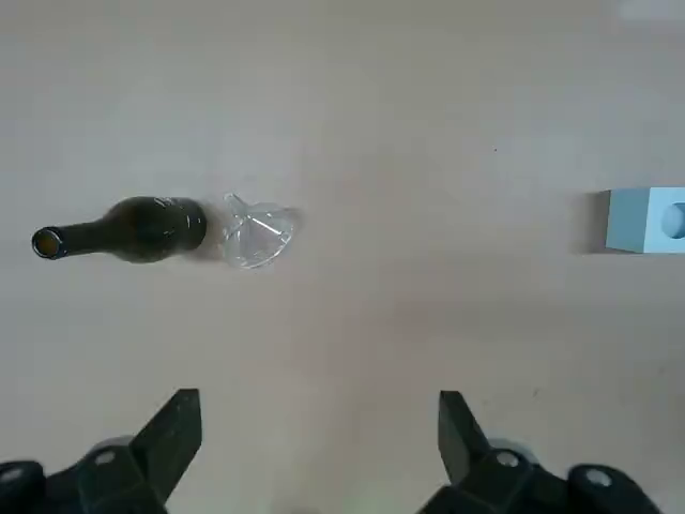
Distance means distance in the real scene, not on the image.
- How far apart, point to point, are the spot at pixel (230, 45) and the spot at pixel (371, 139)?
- 9.9 inches.
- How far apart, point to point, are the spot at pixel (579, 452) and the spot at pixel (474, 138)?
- 21.6 inches.
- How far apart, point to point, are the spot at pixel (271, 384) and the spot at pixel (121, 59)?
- 21.7 inches.
